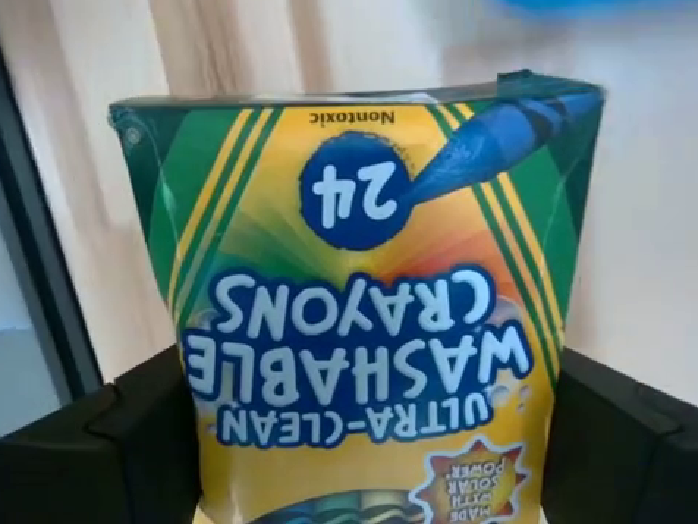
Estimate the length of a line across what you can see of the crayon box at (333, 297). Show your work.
Physical size ~ 6.0 cm
Edge pixels: (164, 297), (568, 297)
Size in pixels = 568 - 164 = 404 px
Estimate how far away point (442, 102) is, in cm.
6.1
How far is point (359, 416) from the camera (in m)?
0.07
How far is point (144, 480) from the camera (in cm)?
6.7
